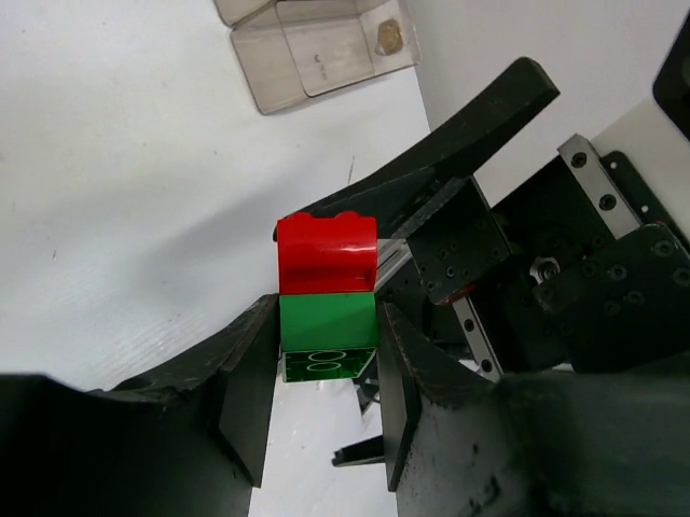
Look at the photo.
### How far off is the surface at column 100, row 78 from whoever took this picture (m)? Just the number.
0.284

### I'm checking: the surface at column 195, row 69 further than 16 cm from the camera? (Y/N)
Y

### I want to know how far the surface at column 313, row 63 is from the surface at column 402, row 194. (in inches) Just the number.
13.1

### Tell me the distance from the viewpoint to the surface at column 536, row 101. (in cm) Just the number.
15.7

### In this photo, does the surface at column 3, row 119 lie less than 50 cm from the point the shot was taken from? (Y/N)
Y

